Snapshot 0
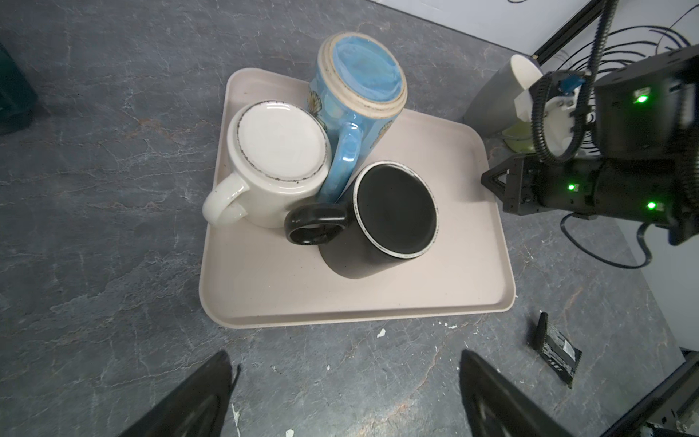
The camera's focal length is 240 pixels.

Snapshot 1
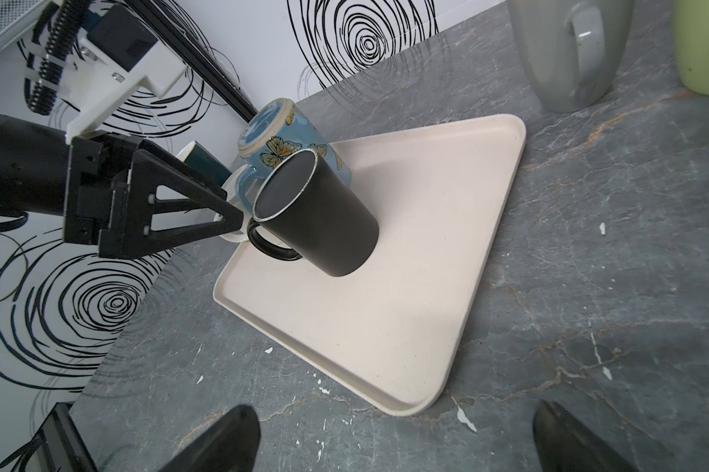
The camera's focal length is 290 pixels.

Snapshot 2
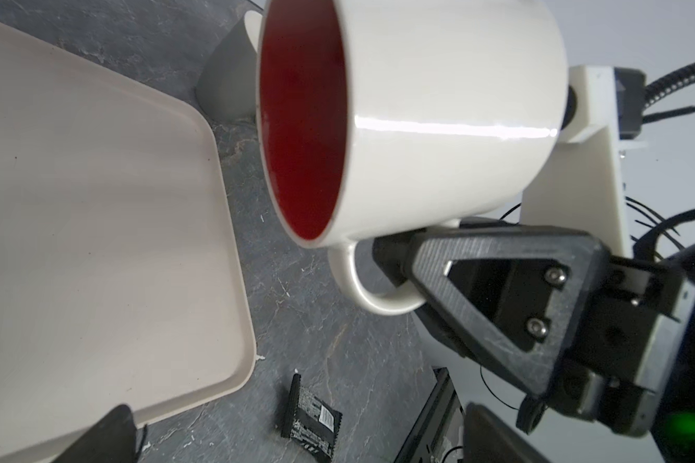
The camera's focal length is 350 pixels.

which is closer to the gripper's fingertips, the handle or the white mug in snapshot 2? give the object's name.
The handle.
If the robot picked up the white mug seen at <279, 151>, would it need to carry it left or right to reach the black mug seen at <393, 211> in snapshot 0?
Right.
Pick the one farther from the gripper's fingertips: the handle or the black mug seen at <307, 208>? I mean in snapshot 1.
The handle.
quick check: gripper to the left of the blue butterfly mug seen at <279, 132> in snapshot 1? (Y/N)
N.
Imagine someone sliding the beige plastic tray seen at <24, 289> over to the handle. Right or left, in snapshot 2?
Right.
